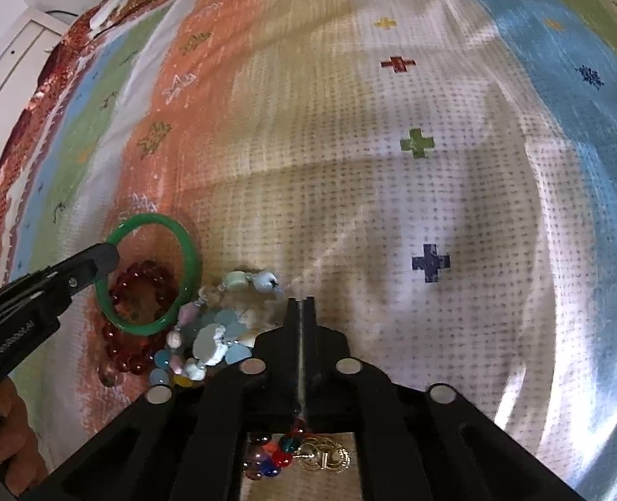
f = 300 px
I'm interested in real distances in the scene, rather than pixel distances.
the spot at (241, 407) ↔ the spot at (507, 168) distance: 13.8 centimeters.
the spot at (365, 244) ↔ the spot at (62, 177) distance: 35.6 centimeters.
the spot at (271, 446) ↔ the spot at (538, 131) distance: 19.6 centimeters.
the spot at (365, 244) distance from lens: 12.6 centimeters.
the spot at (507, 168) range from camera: 11.0 centimeters.
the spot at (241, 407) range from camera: 6.5 centimeters.
